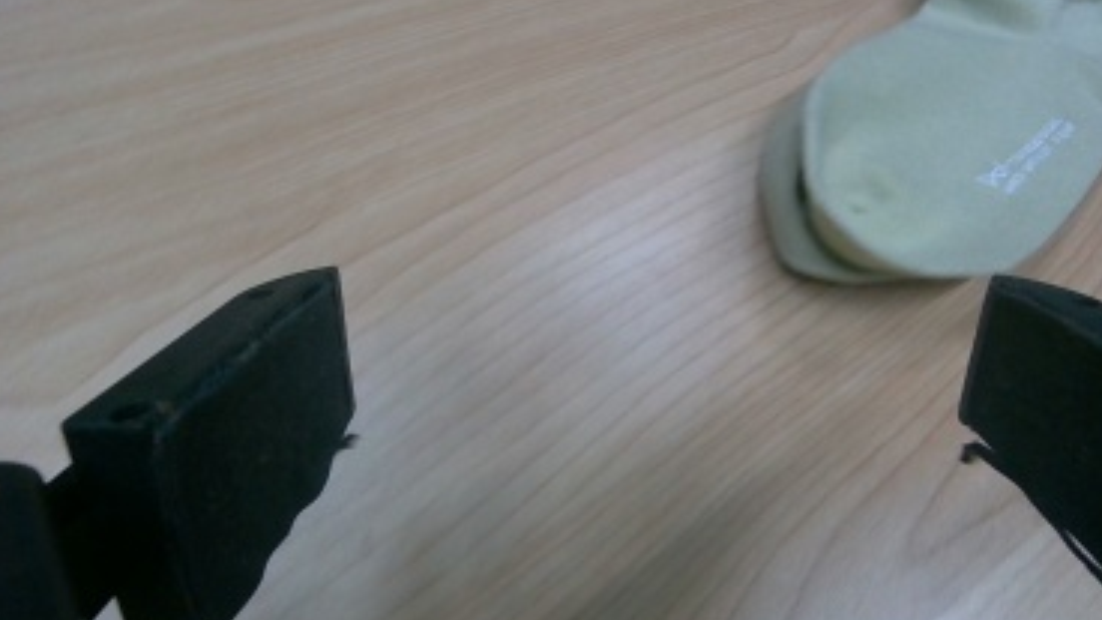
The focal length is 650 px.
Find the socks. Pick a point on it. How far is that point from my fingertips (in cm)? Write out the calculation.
Where the fingertips would meet: pixel (655, 313), depth: about 11.2 cm
Socks: pixel (962, 163), depth: about 19.0 cm
Ahead = object depth - fingertip depth = 19.0 - 11.2 = 7.8 cm
Right of the fingertips: about 9.8 cm
Down from the fingertips: about -4.0 cm
Distance = sqrt(ahead^2 + right^2 + down^2) = sqrt(7.8^2 + 9.8^2 + (-4.0)^2) = 13.1 cm
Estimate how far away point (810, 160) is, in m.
0.17
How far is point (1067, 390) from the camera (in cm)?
7.4
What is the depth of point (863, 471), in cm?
13.7
